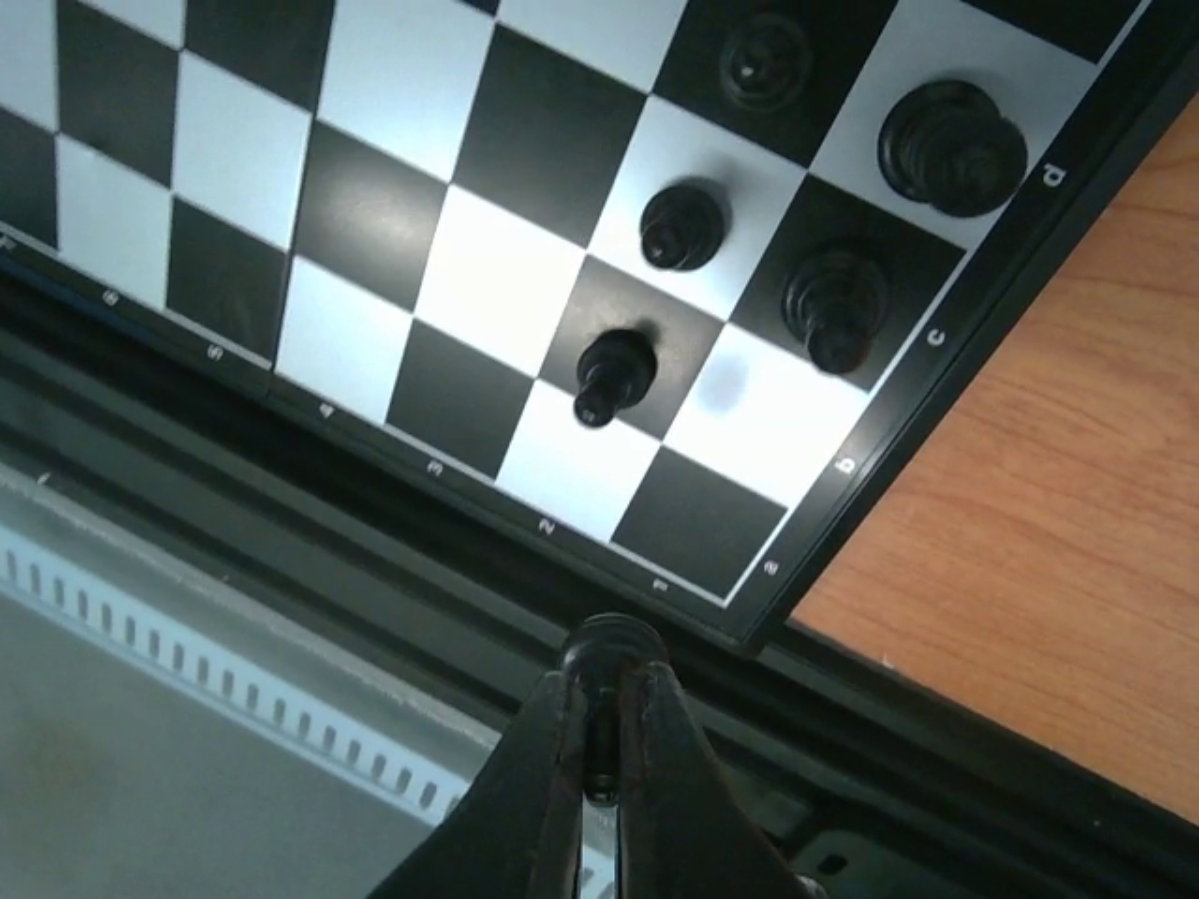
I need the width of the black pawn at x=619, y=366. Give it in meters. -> It measures about 0.015 meters.
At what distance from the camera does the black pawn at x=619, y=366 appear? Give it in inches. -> Estimated at 5.9 inches.
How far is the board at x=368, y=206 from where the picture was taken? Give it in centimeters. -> 15.8 centimeters from the camera.
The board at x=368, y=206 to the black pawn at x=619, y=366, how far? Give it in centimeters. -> They're about 6.5 centimeters apart.
